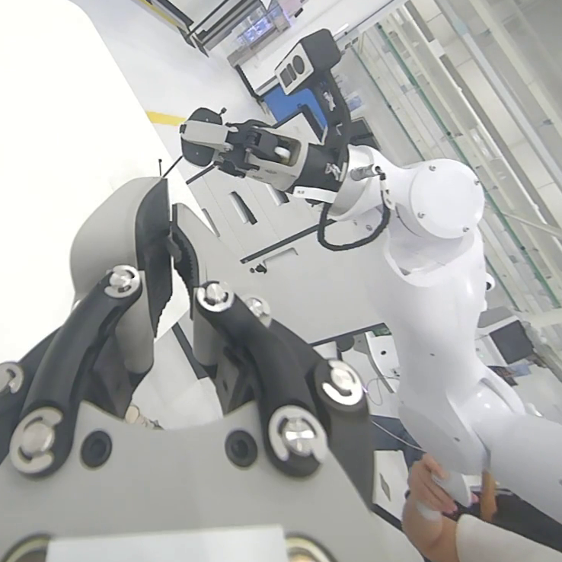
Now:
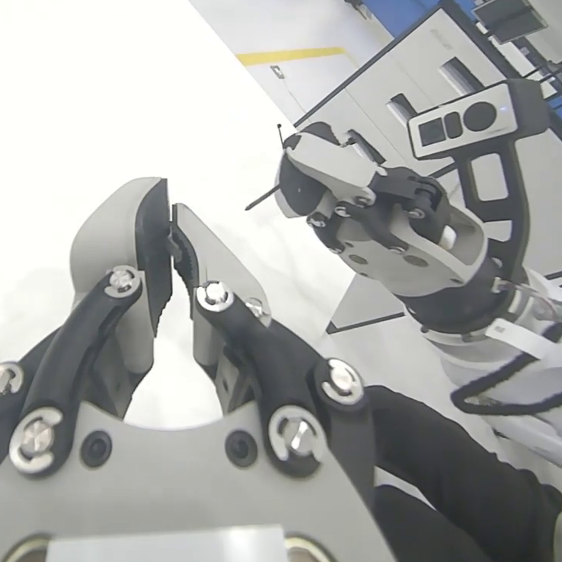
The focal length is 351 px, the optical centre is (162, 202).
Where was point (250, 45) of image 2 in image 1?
[165, 107]
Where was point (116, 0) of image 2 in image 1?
[38, 26]
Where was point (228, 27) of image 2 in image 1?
[147, 90]
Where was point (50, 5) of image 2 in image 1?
out of view
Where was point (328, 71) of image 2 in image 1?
hidden
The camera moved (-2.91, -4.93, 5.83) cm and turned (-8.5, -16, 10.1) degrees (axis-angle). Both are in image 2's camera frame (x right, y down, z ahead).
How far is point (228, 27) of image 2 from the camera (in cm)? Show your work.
In image 1: (147, 90)
Lens distortion: small
Corrected for the turn = (147, 90) rotated by (8.5, 16, -10.1) degrees = (222, 22)
Disparity in x = 222 - 228 = -6 px, too small to triangulate
Estimated depth: about 201.7 cm
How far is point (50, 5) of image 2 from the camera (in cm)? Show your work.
In image 1: out of view, so can't triangulate
Estimated depth: about 36.6 cm
